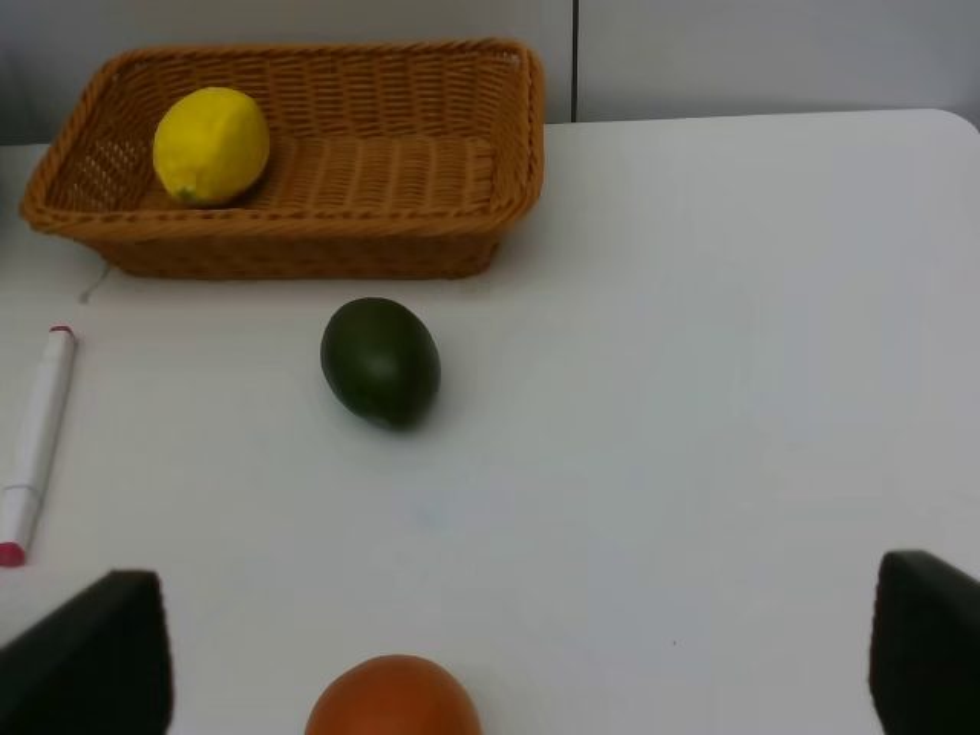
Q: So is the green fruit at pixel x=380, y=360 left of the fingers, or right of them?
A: left
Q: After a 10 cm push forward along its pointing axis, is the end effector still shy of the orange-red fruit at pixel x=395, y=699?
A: yes
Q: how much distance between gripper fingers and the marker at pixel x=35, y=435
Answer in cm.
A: 44.4 cm
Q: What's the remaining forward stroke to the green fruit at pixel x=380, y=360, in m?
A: 0.327 m
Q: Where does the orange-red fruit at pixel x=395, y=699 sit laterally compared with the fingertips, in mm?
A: 37 mm left
